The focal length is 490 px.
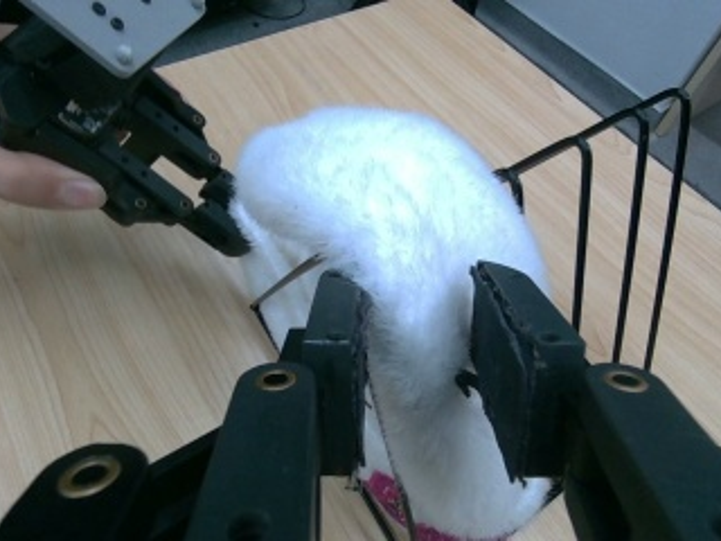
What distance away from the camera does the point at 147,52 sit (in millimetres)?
185

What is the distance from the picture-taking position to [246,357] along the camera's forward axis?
0.301 m

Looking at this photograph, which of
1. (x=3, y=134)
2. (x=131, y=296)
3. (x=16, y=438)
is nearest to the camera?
(x=3, y=134)

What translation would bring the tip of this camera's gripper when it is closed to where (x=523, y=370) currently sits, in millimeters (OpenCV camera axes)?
(12, 9, -37)

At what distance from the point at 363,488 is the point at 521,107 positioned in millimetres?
359

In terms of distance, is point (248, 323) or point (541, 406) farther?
point (248, 323)

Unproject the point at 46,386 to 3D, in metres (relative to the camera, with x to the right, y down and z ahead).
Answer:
(-0.180, 0.067, 0.285)

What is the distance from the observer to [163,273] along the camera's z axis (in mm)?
330

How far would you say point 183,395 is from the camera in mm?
286

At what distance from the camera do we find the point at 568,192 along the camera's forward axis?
1.287 ft

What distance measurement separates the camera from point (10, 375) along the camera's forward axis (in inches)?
11.34

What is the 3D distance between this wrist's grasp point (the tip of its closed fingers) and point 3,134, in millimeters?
188

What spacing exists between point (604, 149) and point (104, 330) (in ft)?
1.369

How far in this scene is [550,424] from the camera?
7.5 centimetres

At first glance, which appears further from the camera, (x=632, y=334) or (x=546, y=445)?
(x=632, y=334)

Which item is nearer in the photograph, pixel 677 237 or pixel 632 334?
pixel 632 334

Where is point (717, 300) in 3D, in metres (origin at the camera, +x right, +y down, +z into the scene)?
(0.258, 0.022, 0.342)

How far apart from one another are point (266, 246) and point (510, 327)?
0.206 meters

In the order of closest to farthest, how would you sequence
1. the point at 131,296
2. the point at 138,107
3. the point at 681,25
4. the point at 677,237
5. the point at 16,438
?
the point at 138,107
the point at 16,438
the point at 131,296
the point at 677,237
the point at 681,25

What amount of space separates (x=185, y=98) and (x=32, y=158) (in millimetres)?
241

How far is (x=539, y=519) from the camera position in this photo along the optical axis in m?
0.258

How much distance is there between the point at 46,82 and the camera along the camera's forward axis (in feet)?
0.662

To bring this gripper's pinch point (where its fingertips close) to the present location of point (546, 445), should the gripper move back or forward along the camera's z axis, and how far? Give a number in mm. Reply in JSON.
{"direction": "back", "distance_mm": 36}

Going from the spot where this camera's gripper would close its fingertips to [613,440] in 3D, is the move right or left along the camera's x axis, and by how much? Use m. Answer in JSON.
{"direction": "right", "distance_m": 0.018}

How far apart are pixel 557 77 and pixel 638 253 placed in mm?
1357

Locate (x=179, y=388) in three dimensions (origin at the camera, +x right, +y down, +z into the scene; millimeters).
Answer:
(-105, 69, 288)

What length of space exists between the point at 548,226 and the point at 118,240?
313 millimetres
